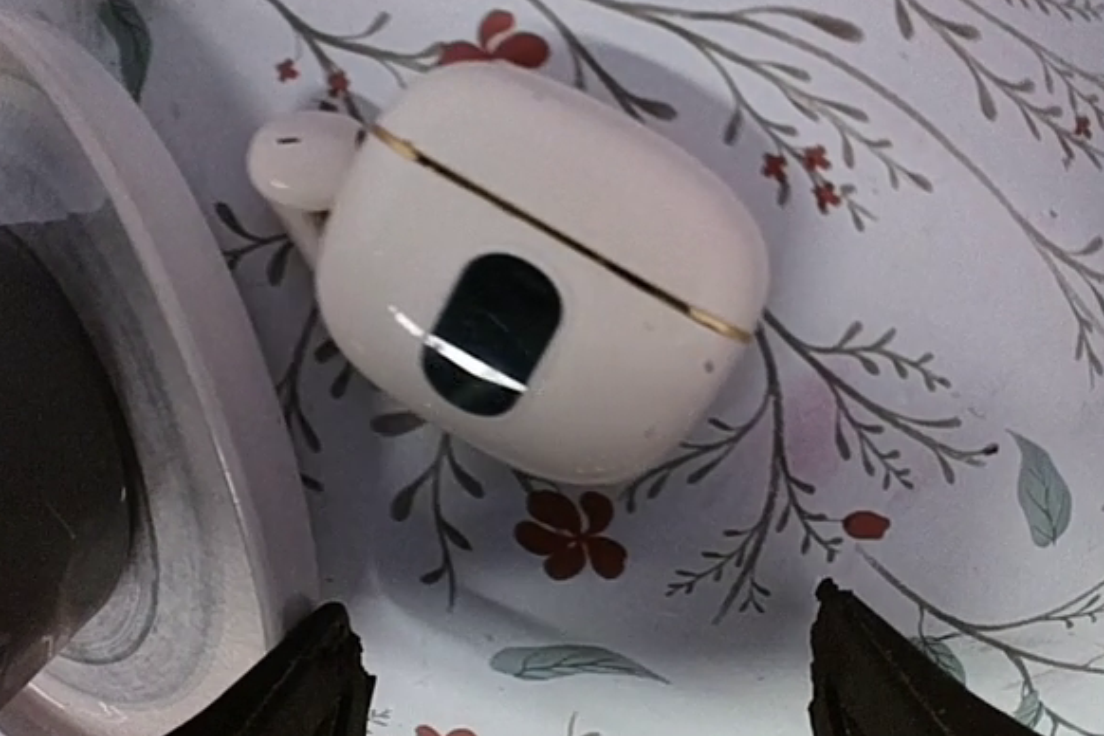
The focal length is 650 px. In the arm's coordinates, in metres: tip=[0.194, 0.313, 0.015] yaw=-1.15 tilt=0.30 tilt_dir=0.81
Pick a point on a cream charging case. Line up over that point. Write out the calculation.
Cream charging case: pixel (543, 276)
Where the gripper would land: (591, 606)
Gap right in the picture ≈ -0.002 m
Gap up in the picture ≈ 0.059 m
Picture right, in the arm's axes = (cos(yaw), sin(yaw)) = (cos(-1.15), sin(-1.15)) = (0.408, -0.913)
Picture up, in the arm's axes = (-sin(yaw), cos(yaw)) = (0.913, 0.408)
Move = gap right * picture right + gap up * picture up = -0.002 * (0.408, -0.913) + 0.059 * (0.913, 0.408) = (0.053, 0.026) m
New position = tip + move = (0.194, 0.313) + (0.053, 0.026) = (0.247, 0.339) m
Distance to move = sqrt(0.053^2 + 0.026^2) = 0.059 m
Lined up before moving (within 0.02 m)? 0.059 >= 0.02, so no
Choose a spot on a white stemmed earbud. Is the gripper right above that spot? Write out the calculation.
White stemmed earbud: pixel (302, 152)
Where the gripper would land: (591, 606)
Gap right in the picture ≈ -0.036 m
Gap up in the picture ≈ 0.075 m
Picture right, in the arm's axes = (cos(yaw), sin(yaw)) = (cos(-1.15), sin(-1.15)) = (0.408, -0.913)
Picture up, in the arm's axes = (-sin(yaw), cos(yaw)) = (0.913, 0.408)
Move = gap right * picture right + gap up * picture up = -0.036 * (0.408, -0.913) + 0.075 * (0.913, 0.408) = (0.054, 0.063) m
New position = tip + move = (0.194, 0.313) + (0.054, 0.063) = (0.248, 0.376) m
Distance to move = sqrt(0.054^2 + 0.063^2) = 0.083 m
Lined up (within 0.02 m)? 0.083 >= 0.02, so no
